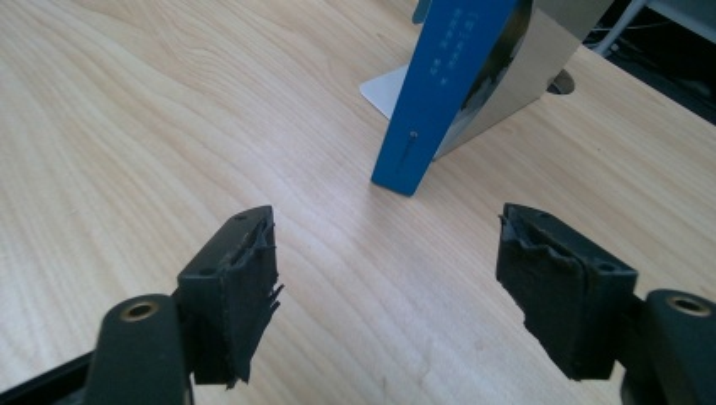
Operator: Check whether the distance from the camera to the metal bookend at [507, 76] is below 290 millimetres. Write 1 for yes and 0 for no.
Robot: 1
Operator: depth from camera for pixel [21, 345]
(in millimeters)
Robot: 151 millimetres
Operator: 200 millimetres — is pixel [512, 120] closer than that to the camera? Write 1 for yes and 0 for no.
Robot: 0
Operator: How far from the camera would you say pixel [551, 17] is? (in millimeters)
Robot: 190 millimetres
Operator: What depth would a depth sensor at the camera report for pixel [705, 208]? (in millimeters)
Robot: 270 millimetres
Operator: How long would a straight line from the metal bookend at [507, 76] to pixel [65, 238] be? (in millimeters)
Robot: 247 millimetres
Operator: Pixel [705, 208] and pixel [21, 345]: distance? (in millimeters)
Robot: 417 millimetres
